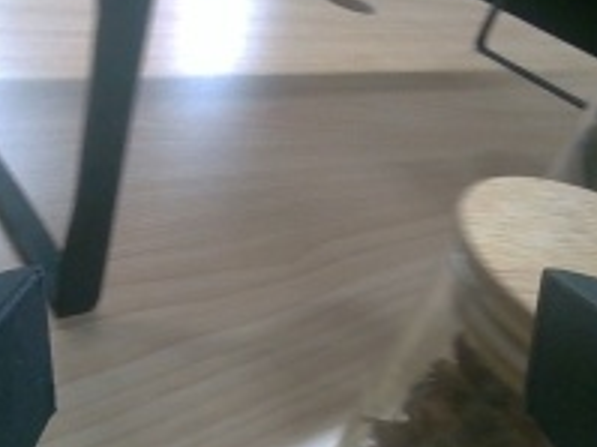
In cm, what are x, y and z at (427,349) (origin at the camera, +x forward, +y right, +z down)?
(13.3, 2.6, 2.5)

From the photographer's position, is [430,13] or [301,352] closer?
[301,352]

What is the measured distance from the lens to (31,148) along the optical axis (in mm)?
256

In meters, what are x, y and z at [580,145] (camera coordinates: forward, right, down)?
(0.310, 0.126, -0.035)

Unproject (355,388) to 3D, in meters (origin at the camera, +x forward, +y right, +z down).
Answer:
(0.202, 0.017, 0.051)

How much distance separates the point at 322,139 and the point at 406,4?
0.37 metres

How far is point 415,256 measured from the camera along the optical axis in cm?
27.7

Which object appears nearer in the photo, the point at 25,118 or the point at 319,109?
the point at 25,118

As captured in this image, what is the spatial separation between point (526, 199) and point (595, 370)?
6.4cm

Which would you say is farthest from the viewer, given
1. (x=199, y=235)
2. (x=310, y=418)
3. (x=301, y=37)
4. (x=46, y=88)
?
(x=301, y=37)

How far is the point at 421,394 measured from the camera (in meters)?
0.13

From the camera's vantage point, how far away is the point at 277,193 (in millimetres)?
286

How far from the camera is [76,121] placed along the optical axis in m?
0.28

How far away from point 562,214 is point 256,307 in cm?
10.9

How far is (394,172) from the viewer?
0.34 m

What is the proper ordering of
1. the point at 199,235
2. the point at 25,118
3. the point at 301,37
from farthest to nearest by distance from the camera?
1. the point at 301,37
2. the point at 25,118
3. the point at 199,235

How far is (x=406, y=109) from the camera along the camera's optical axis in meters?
0.42

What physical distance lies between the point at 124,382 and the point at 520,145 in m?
0.32

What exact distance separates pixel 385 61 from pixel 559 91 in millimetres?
158

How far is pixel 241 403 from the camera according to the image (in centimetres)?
18.3

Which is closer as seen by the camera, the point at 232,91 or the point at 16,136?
the point at 16,136

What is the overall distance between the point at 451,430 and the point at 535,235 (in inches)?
1.59

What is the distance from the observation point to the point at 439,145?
0.38 meters
